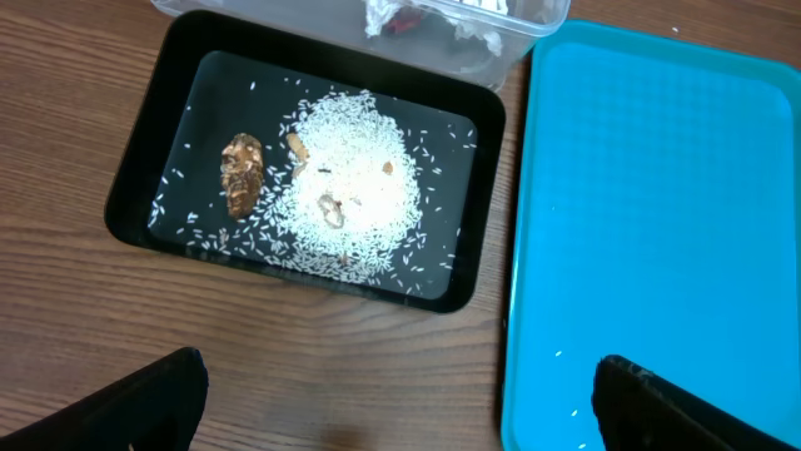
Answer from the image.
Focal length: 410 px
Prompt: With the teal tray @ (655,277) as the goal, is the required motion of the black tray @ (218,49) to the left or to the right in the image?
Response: right

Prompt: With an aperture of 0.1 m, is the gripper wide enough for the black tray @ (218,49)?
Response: no

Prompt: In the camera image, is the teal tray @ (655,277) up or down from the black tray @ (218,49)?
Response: down

